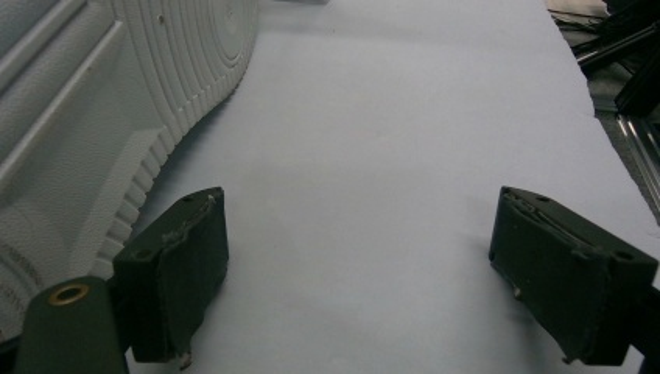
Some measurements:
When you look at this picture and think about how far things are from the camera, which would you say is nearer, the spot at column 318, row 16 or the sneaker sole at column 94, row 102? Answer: The sneaker sole at column 94, row 102
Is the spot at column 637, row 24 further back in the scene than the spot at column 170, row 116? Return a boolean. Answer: True
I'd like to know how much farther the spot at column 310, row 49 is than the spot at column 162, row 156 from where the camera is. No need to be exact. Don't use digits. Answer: Seven centimetres
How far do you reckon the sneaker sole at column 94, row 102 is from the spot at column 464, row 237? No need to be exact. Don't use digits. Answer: Eleven centimetres
